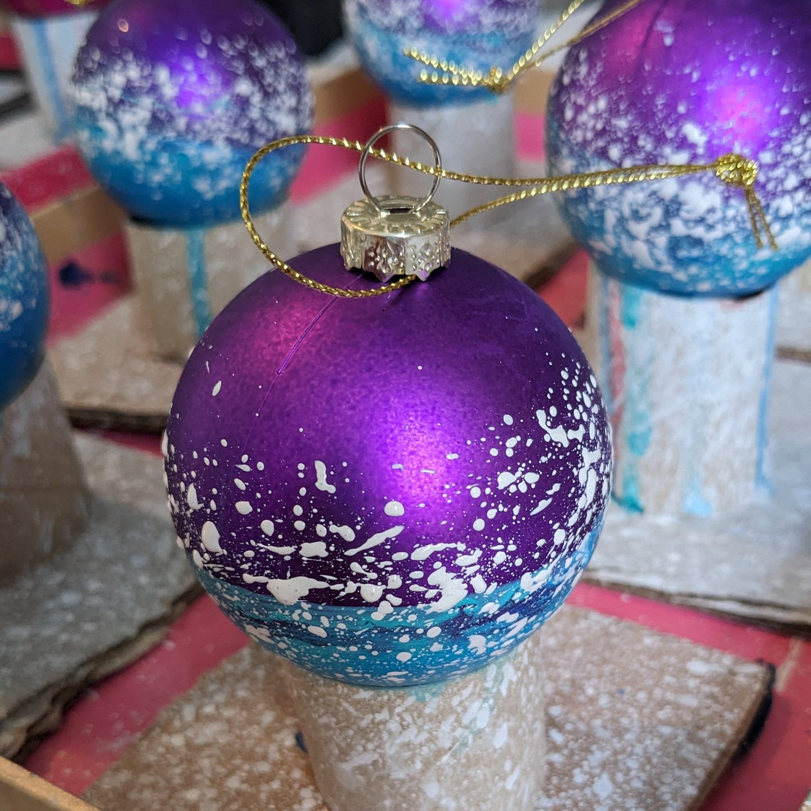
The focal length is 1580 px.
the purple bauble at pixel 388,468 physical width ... 6.5cm
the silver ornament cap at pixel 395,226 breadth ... 1.6cm
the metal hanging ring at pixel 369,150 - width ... 1.3cm
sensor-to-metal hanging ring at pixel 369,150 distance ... 23.6cm
